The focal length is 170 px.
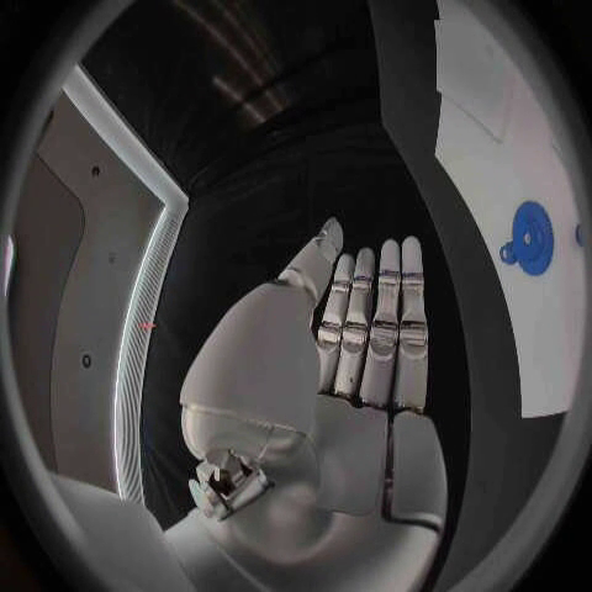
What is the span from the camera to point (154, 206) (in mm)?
1131

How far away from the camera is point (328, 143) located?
3.122 feet

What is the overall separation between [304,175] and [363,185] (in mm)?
376

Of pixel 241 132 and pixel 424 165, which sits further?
pixel 241 132

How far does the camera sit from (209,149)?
112.0cm

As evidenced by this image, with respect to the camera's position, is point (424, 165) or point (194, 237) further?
point (194, 237)

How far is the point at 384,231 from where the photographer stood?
26.50 inches

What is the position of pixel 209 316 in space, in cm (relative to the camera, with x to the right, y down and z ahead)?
(-53.7, 9.8, 92.3)

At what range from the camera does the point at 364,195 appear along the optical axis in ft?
2.484

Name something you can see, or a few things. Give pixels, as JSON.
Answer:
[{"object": "board", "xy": [493, 185]}]

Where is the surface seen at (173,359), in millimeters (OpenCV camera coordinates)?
(-883, 360, 958)

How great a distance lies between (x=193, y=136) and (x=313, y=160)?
1045 millimetres

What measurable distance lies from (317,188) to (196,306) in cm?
96.3

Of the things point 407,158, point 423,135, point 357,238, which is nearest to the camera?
point 423,135

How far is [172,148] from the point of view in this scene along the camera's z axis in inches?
40.74

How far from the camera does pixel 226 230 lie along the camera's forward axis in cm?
107.7

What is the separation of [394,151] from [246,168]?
1.135 metres

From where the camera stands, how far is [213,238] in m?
1.111
